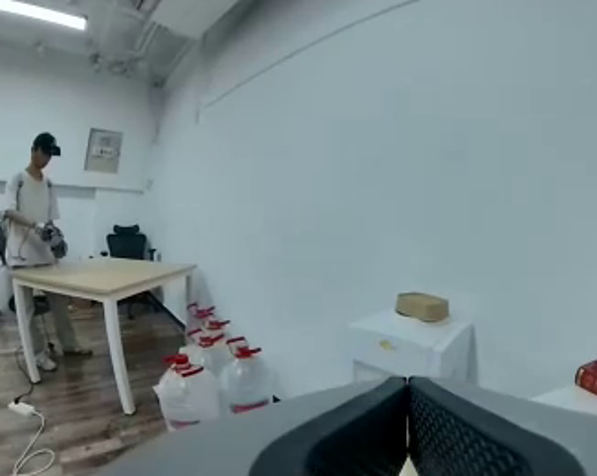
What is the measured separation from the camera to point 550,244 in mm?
573

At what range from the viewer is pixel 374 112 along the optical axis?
1.106 meters

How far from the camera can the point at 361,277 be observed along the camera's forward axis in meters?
1.149

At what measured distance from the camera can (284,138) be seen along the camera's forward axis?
5.260ft

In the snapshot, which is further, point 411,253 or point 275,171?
point 275,171

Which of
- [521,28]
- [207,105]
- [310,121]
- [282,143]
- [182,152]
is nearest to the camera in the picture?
[521,28]

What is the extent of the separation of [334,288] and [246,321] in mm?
897

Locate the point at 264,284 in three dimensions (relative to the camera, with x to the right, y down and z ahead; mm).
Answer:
(-207, 277, 1734)

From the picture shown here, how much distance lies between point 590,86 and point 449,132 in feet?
1.652

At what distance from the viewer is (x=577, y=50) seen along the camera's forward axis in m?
0.464

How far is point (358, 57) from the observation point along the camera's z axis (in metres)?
1.198

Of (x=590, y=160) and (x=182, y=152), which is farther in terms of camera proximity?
(x=182, y=152)

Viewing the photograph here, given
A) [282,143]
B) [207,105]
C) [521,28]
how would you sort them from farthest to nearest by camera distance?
[207,105], [282,143], [521,28]

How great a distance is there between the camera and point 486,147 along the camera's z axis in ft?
2.402

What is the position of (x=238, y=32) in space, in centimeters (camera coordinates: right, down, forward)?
(-68.0, -185.6, 235.8)

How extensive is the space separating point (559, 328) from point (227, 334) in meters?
2.012

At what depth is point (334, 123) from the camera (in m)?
1.294

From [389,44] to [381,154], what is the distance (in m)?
0.533

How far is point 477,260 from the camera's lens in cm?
76.0

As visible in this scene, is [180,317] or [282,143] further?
[180,317]

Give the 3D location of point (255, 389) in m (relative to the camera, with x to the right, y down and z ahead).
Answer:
(-0.262, 0.773, 1.420)

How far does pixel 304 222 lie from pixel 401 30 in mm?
1024

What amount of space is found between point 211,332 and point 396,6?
6.658 feet
